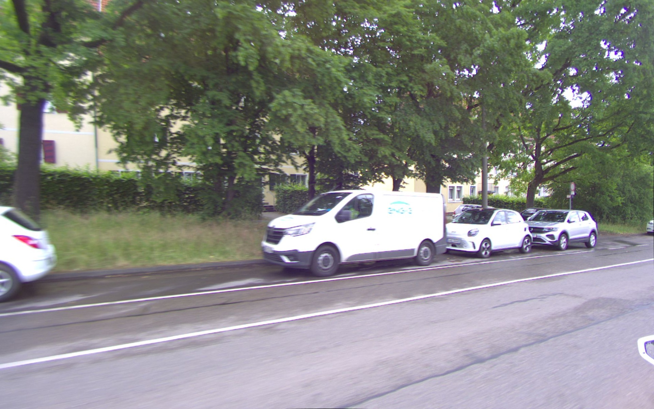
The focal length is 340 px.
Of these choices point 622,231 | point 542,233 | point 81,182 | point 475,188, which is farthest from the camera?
point 475,188

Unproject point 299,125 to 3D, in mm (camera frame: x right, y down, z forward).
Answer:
(-755, -1994, 8596)

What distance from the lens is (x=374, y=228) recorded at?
8097 mm

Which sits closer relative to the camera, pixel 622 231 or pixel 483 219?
pixel 483 219

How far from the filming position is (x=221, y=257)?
28.5 ft

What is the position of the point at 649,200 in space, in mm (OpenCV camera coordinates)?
(27385, -533, 28670)

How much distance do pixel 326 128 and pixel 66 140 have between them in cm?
1849

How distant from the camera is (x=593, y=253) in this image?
11.5 meters

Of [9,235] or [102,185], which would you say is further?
[102,185]

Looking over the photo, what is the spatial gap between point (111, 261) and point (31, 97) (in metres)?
5.36

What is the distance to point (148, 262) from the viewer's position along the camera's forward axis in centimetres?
779

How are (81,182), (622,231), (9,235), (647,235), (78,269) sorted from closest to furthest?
(9,235) → (78,269) → (81,182) → (647,235) → (622,231)

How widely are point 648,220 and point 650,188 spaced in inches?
278

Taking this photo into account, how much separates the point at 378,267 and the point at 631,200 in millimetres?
30546

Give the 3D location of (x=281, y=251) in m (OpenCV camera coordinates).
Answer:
(-1.01, 0.92, 7.14)

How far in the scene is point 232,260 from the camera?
853 cm

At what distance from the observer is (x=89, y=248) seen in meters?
7.94

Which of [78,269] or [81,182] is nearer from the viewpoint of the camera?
[78,269]

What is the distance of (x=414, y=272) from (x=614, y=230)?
71.0 feet

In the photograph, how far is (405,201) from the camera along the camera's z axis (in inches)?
340

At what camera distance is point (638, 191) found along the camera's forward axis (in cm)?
2685

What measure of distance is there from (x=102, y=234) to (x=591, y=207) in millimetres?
34117

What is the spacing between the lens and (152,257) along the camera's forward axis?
8.03 metres
